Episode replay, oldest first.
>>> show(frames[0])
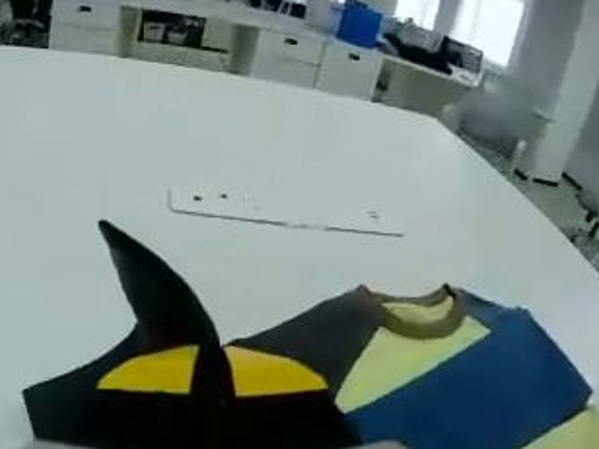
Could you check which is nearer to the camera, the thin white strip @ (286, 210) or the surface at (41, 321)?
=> The surface at (41, 321)
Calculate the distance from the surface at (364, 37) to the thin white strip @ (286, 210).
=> 2.30 metres
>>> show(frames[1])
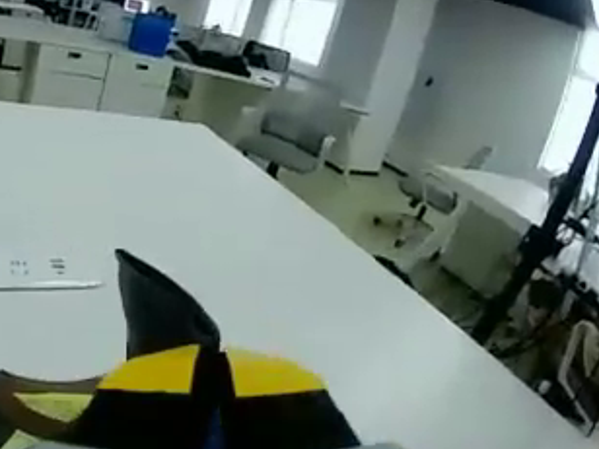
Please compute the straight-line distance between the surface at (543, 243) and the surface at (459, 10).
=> 5.09 metres
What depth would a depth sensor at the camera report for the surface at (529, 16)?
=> 4.00 metres
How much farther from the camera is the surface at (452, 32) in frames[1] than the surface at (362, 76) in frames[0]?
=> 2.28 metres
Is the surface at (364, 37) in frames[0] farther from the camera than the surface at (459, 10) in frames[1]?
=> No
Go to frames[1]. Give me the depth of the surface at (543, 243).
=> 0.67 metres
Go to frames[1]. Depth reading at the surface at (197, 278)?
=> 0.45 metres
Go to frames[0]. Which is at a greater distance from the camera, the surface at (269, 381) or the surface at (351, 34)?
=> The surface at (351, 34)
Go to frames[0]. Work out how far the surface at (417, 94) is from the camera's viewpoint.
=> 3.32 metres
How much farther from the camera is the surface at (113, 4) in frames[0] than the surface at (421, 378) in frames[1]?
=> 1.31 metres
